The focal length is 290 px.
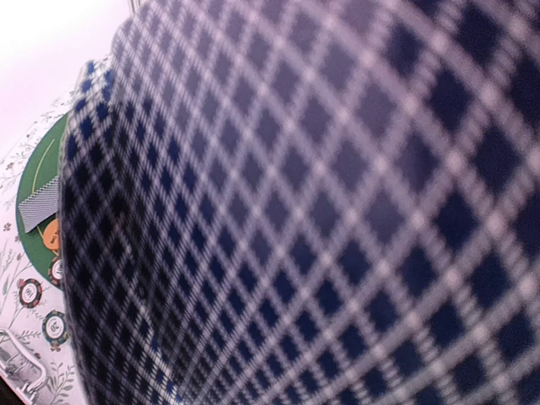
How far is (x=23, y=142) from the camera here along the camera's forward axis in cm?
41.3

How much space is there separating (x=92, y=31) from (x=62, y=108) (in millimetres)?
227

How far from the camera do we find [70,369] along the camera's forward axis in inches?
8.80

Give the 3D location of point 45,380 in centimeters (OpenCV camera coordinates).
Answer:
(-24.4, 19.9, 20.6)

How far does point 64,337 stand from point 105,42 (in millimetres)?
690

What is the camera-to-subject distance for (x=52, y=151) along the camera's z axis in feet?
1.31

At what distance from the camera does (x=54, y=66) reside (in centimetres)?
45.6

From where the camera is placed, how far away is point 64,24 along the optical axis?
43.4 cm

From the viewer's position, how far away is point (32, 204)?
0.33m

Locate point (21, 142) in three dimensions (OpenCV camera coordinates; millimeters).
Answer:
(-484, -111, 414)

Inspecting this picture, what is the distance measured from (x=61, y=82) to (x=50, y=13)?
0.16m

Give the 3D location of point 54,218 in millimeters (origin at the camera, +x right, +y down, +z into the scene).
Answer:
(-295, 27, 322)

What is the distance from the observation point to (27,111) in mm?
422

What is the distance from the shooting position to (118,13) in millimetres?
590

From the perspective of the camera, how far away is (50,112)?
466mm
